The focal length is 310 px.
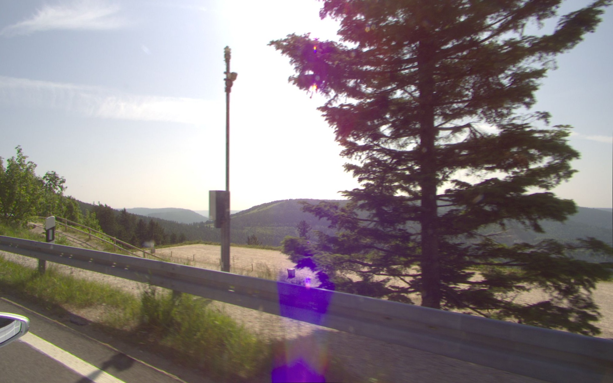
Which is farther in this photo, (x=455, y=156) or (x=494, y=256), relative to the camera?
(x=494, y=256)

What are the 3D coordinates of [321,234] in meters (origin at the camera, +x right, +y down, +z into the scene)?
(0.42, 1.00, 8.89)

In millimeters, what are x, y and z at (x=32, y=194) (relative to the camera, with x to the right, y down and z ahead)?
(-15761, -167, 17983)

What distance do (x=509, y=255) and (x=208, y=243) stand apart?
258 ft

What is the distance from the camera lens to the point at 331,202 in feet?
30.3

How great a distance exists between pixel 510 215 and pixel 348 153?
173 inches

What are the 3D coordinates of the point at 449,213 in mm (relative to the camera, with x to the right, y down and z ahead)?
(3407, 373, 7476)

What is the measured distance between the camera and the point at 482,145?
621 centimetres

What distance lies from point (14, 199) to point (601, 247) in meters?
24.5

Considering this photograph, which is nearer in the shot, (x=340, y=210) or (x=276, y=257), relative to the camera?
(x=340, y=210)

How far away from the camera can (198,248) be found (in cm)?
7125

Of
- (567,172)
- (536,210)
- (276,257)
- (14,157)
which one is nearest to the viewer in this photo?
(536,210)

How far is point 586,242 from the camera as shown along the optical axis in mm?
5233

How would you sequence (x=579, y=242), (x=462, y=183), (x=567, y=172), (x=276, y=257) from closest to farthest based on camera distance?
(x=579, y=242) → (x=567, y=172) → (x=462, y=183) → (x=276, y=257)

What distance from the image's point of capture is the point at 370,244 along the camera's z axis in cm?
847

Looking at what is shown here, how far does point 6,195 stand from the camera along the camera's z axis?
17.3 m

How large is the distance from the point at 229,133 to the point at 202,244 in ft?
248

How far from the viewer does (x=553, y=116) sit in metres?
5.88

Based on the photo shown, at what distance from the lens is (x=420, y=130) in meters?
7.71

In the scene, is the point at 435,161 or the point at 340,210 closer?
the point at 435,161

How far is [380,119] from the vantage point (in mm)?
6080

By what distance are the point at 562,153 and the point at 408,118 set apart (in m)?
2.52

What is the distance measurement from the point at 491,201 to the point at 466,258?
3.32 meters
